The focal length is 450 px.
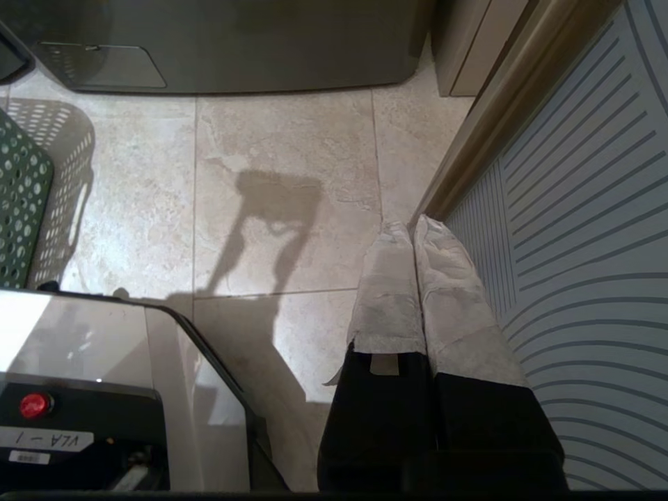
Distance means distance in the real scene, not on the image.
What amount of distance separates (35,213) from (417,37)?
28.37 inches

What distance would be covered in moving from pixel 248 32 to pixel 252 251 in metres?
0.361

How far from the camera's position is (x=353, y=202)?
0.838m

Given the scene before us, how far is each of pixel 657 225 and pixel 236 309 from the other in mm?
692

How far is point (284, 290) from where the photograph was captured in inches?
31.56

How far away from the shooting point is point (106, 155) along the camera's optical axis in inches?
33.80

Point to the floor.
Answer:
(275,140)

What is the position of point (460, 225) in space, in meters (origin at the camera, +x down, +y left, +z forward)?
(-0.029, -0.143, 0.489)

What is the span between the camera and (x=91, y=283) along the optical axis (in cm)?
80.5

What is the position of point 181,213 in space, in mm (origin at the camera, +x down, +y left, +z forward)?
(-67, 274, 834)

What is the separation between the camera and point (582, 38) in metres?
0.222

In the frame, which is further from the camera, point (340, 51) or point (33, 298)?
point (340, 51)

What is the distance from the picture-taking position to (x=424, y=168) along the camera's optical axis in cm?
85.3

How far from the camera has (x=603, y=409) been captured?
0.240m

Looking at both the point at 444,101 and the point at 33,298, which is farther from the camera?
the point at 444,101

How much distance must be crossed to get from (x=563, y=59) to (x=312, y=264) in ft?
2.005

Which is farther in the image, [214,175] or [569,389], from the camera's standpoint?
[214,175]

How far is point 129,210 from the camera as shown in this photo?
0.835 meters
